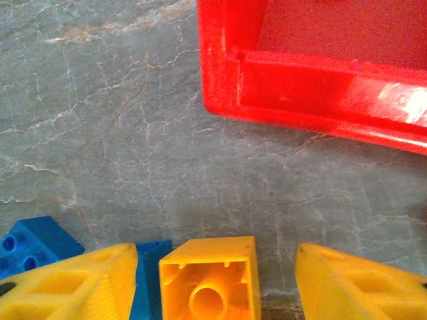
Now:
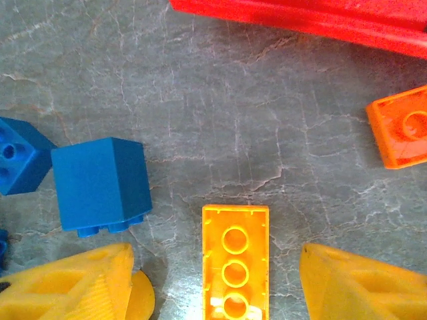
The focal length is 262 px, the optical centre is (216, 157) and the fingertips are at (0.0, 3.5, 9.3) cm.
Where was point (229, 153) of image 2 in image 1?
[271, 257]
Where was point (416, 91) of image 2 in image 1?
out of view
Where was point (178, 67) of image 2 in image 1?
[210, 160]
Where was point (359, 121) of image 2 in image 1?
[419, 223]
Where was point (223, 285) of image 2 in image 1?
out of view
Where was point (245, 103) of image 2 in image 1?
[286, 200]
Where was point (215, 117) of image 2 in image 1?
[253, 216]
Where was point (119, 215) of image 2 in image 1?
out of view
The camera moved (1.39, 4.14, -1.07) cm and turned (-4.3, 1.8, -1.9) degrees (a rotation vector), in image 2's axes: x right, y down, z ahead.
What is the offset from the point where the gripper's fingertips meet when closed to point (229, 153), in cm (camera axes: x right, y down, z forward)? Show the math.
Same point in image 1: (271, 257)
Lens distortion: small
With the camera's turn undone = (271, 257) rotated by (4.3, -1.8, 1.9) degrees = (258, 236)
Disparity in y = 236 - 153 = 83 px
Pixels from centre = 236 - 157 = 79 px
Depth = (focal length * move down - pixels from centre * move ahead) / disparity = (262 * 4.14 - 79 * (-1.07)) / 83 = (1084.68 - (-84.53)) / 83 = 1169.21 / 83 = 14.1 cm
Right of the camera = (x - centre x) * depth / focal length = (229 - 216) * 14.1 / 262 = 0.7 cm
Down from the camera = (y - centre y) * depth / focal length = (153 - 157) * 14.1 / 262 = -0.2 cm
Offset = (right, down, depth) - fingertips = (0.7, -0.2, 14.1) - (0.0, 3.5, 9.3) = (0.7, -3.7, 4.8) cm
Between the fingers? no
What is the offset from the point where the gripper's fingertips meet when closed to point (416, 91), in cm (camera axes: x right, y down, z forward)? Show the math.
Same point in image 1: out of view, so can't triangulate
Depth by eye ~ 11.2 cm
Right of the camera ~ 8.7 cm
Down from the camera ~ -2.9 cm
Offset = (right, down, depth) - fingertips = (8.7, -2.9, 11.2) - (0.0, 3.5, 9.3) = (8.7, -6.4, 1.9) cm
Between the fingers? no
